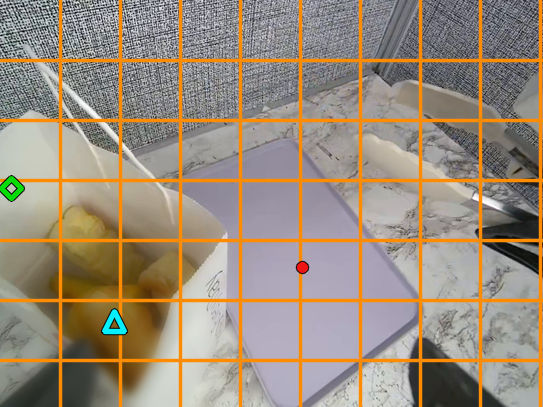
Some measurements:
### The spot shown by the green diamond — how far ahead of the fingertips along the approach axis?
0.197 meters

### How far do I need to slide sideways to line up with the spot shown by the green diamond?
0.216 meters left

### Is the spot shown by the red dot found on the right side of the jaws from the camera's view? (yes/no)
Yes

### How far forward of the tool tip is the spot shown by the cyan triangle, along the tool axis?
0.118 meters

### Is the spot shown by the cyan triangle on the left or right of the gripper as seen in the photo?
Left

